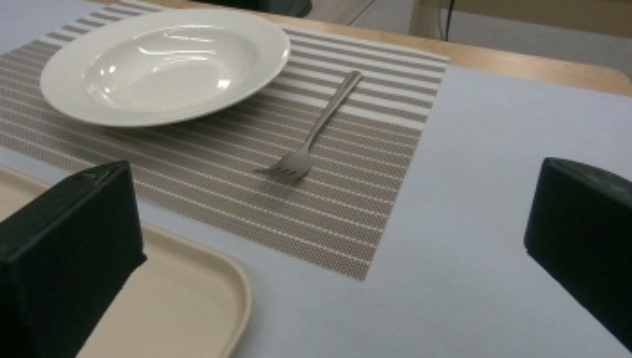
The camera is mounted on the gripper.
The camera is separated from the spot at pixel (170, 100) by 34.2 cm.
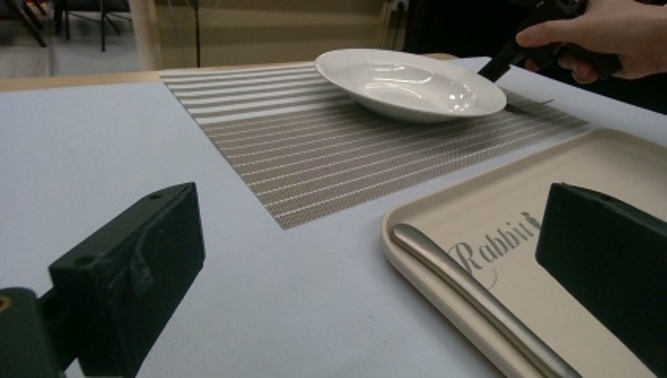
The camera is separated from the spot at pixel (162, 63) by 137.4 cm.
